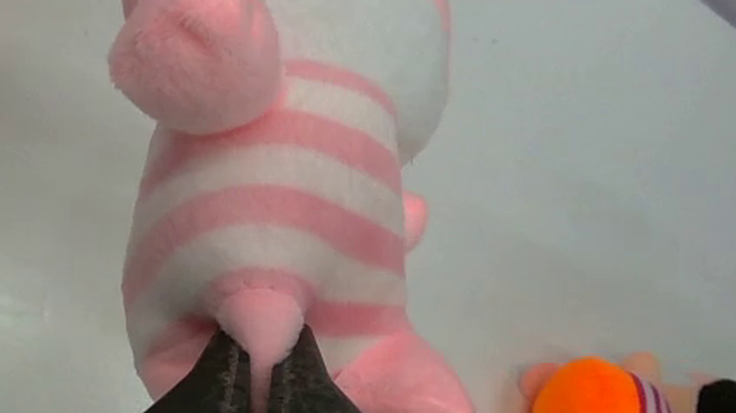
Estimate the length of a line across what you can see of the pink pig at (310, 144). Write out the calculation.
Real span ≈ 6.9 cm
Edge pixels: (149, 155), (428, 137)
Span in pixels = √((428 − 149)² + (155 − 137)²) = 280 px
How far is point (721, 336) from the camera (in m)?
0.553
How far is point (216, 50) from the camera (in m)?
0.122
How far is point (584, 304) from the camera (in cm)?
49.7
